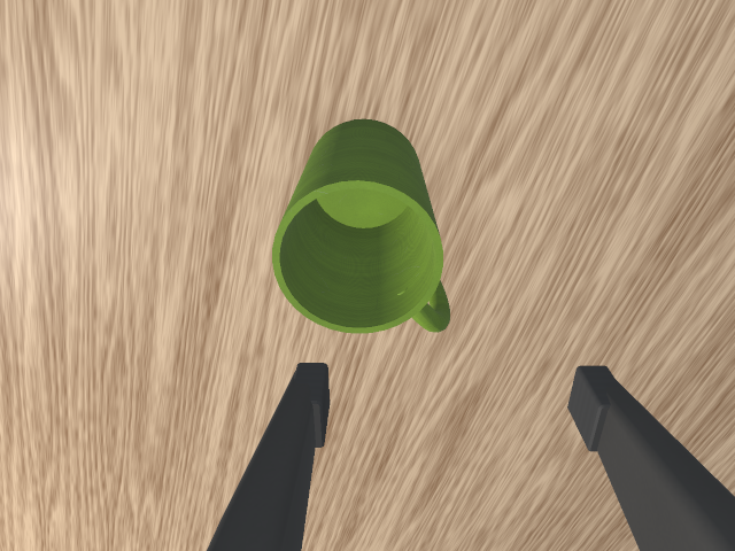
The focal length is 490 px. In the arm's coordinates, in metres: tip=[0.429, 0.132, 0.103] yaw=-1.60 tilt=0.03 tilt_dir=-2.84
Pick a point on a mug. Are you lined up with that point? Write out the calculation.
Mug: at (362, 235)
Spot straight below the gripper: (409, 177)
Gap right in the image ≈ -0.028 m
Gap up in the image ≈ -0.031 m
Image right, in the arm's axes = (cos(yaw), sin(yaw)) = (cos(-1.60), sin(-1.60)) = (-0.029, -1.000)
Image up, in the arm's axes = (-sin(yaw), cos(yaw)) = (1.000, -0.029)
Move = gap right × image right + gap up × image up = -0.028 × (-0.029, -1.000) + (-0.031) × (1.000, -0.029) = (-0.030, 0.029) m
Target = tip + move = (0.429, 0.132) + (-0.030, 0.029) = (0.399, 0.161) m
Length of the move = √((-0.030)² + 0.029²) = 0.042 m
Lined up (within 0.02 m)? 0.042 ≥ 0.02, so no
